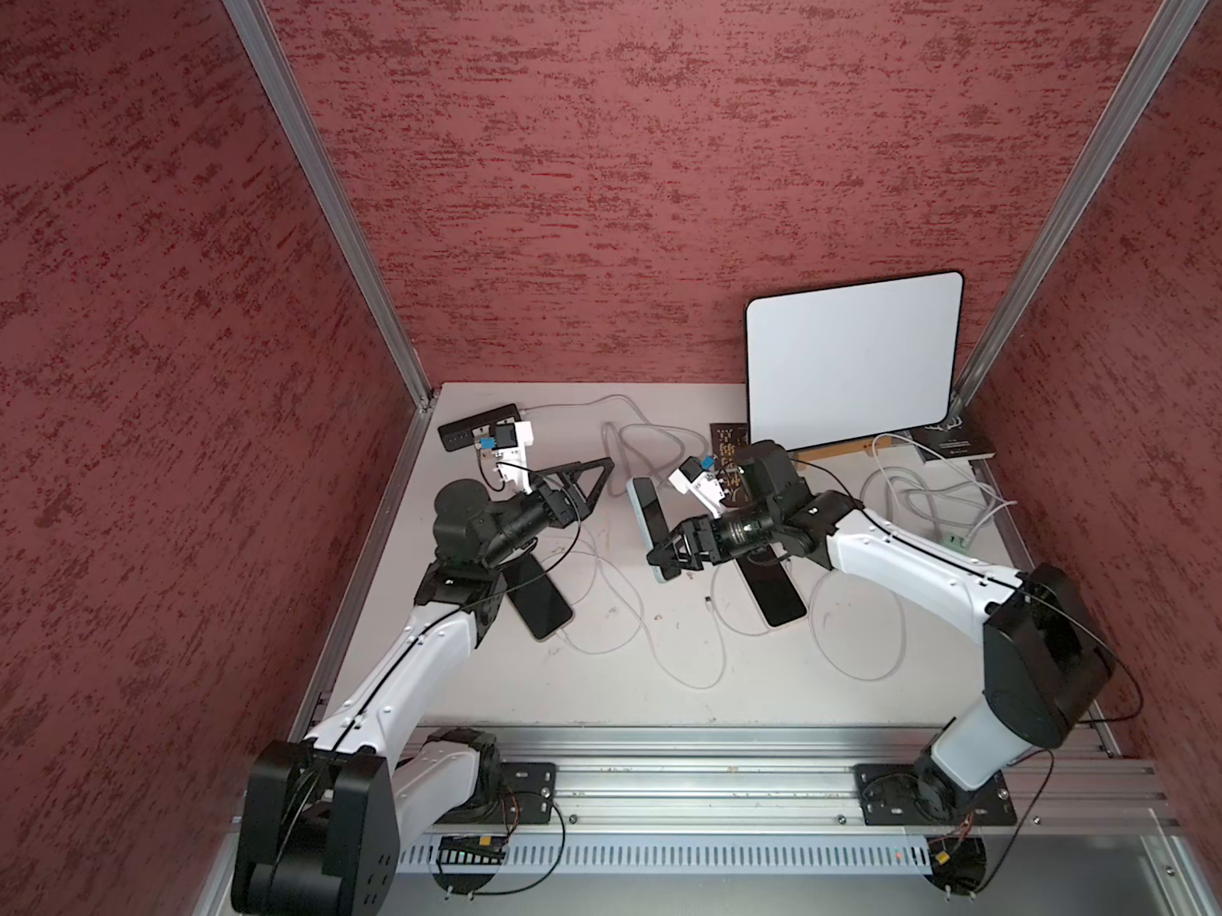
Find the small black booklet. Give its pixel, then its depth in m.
(960, 438), 1.151 m
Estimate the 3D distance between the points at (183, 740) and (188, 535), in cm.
23.8
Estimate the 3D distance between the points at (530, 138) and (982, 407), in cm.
102.6
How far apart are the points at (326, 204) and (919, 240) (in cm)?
100.2
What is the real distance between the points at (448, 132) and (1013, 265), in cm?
99.4
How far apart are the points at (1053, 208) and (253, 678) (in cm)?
140.9
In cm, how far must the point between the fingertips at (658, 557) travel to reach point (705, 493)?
11.3
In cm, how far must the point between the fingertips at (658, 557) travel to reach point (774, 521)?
18.8
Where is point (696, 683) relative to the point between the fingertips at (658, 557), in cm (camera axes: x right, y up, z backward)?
5.6, -20.3, -6.5
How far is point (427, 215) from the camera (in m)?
0.956
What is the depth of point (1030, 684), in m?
0.447
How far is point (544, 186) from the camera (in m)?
0.912
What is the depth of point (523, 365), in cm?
121.8
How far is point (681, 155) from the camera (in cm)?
87.3
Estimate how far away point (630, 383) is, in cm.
125.2
